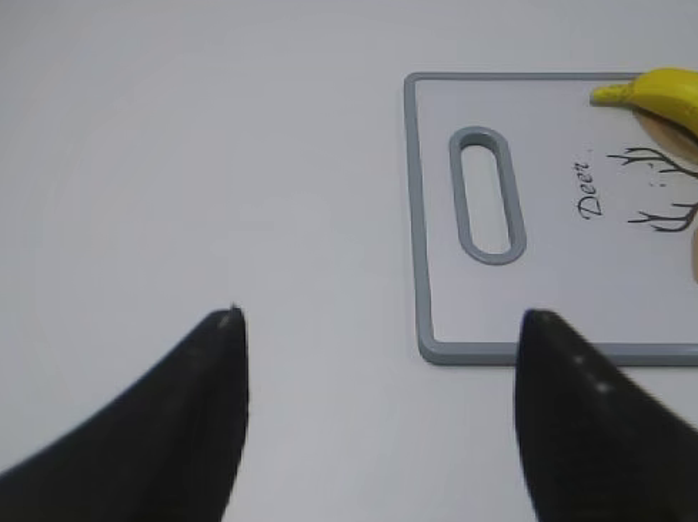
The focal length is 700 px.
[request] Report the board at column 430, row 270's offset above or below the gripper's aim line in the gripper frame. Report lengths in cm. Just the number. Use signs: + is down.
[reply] 11.9
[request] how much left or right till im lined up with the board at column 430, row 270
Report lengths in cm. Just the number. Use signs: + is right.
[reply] 3.1
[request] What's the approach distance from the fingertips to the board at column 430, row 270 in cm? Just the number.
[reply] 25.8
